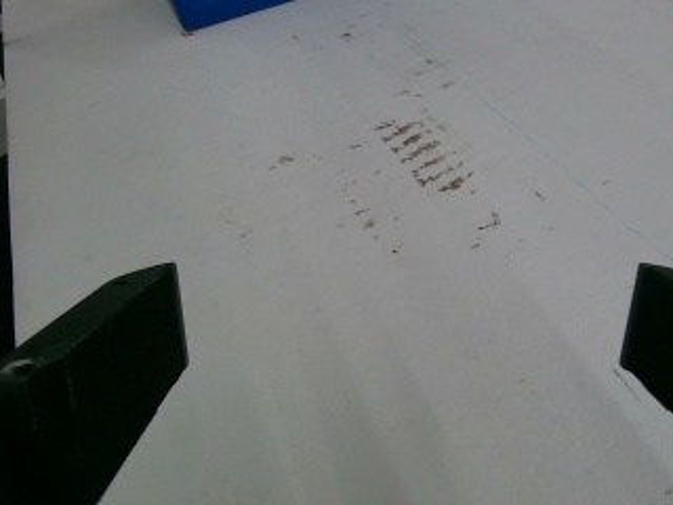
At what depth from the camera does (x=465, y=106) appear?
0.299m

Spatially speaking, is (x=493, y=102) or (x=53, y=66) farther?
(x=53, y=66)

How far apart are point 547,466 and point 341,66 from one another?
0.948 feet

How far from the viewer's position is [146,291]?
84 mm

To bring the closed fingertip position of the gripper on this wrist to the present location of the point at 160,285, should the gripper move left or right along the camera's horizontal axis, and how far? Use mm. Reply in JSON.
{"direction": "left", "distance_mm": 48}

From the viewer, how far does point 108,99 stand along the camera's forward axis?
1.137 feet

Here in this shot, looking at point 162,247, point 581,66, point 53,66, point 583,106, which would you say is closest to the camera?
point 162,247

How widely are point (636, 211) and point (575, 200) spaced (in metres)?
0.031

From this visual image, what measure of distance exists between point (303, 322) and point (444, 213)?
0.097 metres

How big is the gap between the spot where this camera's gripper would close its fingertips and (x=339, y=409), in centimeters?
10.3

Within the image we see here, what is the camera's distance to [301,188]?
10.69 inches

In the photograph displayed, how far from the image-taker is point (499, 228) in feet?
0.782

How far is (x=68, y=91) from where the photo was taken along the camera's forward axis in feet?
1.180

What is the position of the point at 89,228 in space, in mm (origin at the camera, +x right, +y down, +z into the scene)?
(-143, -14, 273)

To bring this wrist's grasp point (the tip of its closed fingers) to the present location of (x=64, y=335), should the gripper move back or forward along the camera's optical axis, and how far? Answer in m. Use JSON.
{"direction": "back", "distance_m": 0.043}

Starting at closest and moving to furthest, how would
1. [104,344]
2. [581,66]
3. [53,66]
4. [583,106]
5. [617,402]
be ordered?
[104,344]
[617,402]
[583,106]
[581,66]
[53,66]

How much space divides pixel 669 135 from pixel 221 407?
0.961 feet

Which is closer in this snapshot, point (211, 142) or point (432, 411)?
point (432, 411)

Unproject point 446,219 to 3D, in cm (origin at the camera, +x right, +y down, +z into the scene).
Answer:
(6.0, -1.8, 24.5)

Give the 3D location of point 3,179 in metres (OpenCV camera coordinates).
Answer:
(-0.308, -0.067, 0.438)

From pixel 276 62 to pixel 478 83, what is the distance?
0.152 metres

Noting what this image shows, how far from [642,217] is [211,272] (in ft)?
0.752

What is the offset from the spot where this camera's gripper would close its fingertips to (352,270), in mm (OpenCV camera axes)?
(-7, 3, 123)

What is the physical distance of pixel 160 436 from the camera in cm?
19.8

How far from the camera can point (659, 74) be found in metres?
0.296

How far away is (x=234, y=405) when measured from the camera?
20.2 centimetres
